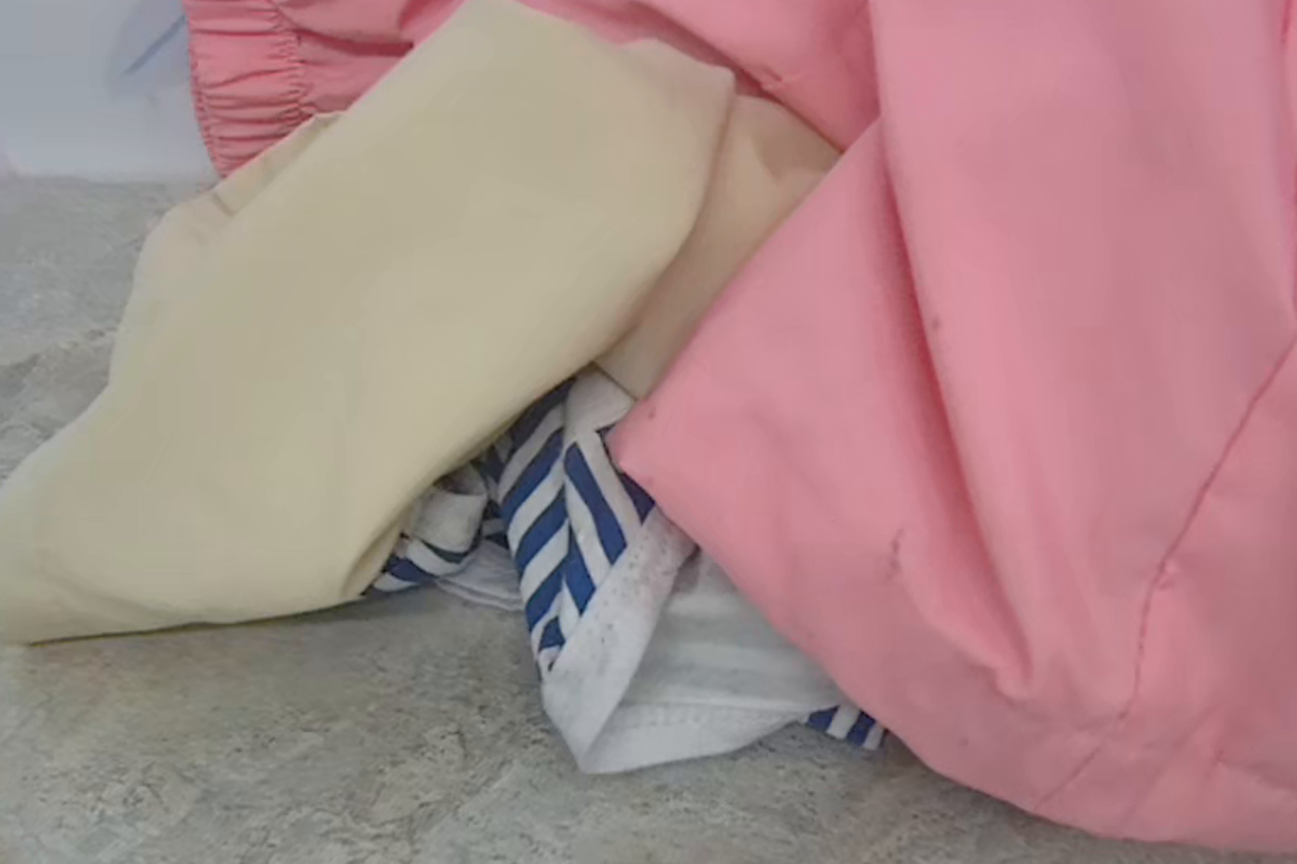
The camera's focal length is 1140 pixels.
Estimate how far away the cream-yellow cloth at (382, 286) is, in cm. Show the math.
Actual size: about 15.6 cm
Edges: (26, 640), (625, 46)
Size in pixels = sqrt((625 - 26)^2 + (640 - 46)^2) = 844 px
Depth = focal length * actual size / size in pixels = 1140 * 15.6 / 844 = 21.1 cm
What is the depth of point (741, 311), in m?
0.206
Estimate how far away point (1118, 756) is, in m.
0.197
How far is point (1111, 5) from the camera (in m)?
0.175
